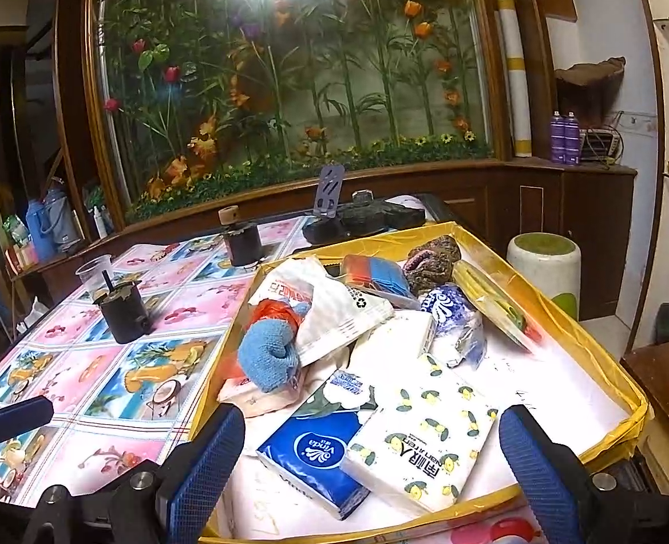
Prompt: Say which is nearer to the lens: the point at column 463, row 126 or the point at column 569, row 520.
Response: point at column 569, row 520

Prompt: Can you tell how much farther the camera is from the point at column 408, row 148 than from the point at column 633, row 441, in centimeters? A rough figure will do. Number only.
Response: 128

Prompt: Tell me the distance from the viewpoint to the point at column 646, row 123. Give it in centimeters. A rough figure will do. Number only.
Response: 91

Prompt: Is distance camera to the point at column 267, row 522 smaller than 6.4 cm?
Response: No.

